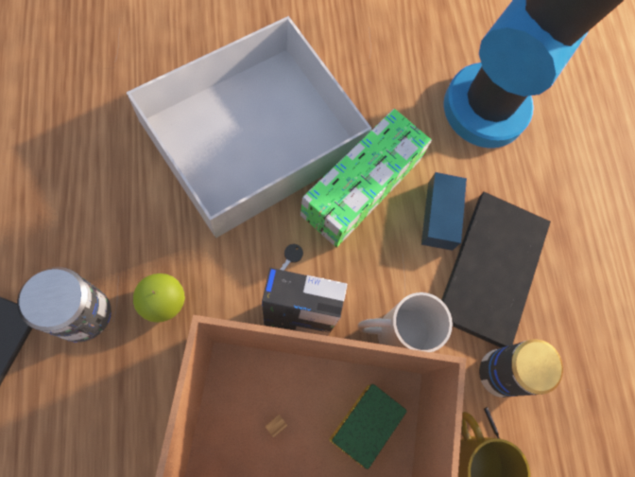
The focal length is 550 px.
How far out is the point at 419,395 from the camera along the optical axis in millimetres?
751

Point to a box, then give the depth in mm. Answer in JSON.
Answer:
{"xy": [364, 177], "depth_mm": 766}

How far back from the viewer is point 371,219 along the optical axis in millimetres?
826

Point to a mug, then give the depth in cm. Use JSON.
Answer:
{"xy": [413, 324], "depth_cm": 77.9}

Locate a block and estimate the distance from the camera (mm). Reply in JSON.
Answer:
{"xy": [444, 211], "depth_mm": 795}

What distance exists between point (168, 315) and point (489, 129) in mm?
545

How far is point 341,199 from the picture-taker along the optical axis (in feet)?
2.472

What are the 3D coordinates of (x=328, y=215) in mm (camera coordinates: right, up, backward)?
(15, 31, -745)

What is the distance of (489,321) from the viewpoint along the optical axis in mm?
771

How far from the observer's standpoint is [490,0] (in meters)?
0.969

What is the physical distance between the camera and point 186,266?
78.4 cm

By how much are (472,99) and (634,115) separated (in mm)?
316

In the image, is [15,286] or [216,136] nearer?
[15,286]

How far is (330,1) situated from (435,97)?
0.244 metres

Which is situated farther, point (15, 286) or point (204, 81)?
point (204, 81)

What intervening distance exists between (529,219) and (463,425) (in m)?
0.323

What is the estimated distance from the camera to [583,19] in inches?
24.16

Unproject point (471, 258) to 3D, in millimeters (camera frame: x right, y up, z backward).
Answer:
(225, -30, -797)

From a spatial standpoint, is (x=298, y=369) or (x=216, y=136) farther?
(x=216, y=136)

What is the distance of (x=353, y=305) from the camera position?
0.785 meters
